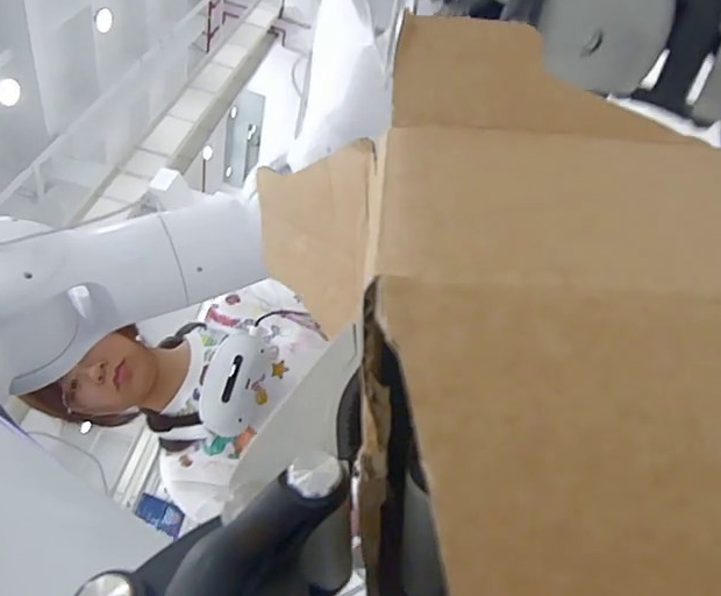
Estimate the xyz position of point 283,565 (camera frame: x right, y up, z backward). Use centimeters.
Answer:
(-1.1, -3.7, -7.5)

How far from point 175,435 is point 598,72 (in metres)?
0.839

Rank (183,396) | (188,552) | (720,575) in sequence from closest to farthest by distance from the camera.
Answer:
(720,575), (188,552), (183,396)

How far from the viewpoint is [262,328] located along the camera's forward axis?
3.023 ft

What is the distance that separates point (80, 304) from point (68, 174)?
573.4 centimetres

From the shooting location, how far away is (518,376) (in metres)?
0.060

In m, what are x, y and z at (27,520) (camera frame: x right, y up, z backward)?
(-0.196, -0.130, -0.323)

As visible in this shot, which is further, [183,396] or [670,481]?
[183,396]

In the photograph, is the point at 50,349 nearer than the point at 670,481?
No

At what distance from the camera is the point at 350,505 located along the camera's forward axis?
82mm

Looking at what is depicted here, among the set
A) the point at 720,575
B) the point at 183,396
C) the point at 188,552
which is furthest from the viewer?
the point at 183,396

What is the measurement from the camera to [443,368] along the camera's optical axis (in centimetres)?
6.1

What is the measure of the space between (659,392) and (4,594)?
35.8cm

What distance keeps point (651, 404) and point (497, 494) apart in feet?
0.067

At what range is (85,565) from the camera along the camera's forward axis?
33.3 cm

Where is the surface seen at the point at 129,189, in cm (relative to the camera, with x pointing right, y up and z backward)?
(-240.5, 113.4, -584.9)

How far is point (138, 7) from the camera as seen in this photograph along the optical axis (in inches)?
226.42

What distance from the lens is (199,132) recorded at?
6058mm

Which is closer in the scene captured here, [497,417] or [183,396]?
[497,417]

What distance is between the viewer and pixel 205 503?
87.3cm

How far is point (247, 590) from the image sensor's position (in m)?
0.069

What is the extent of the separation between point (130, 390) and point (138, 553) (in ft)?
1.699

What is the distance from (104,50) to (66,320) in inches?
238.49
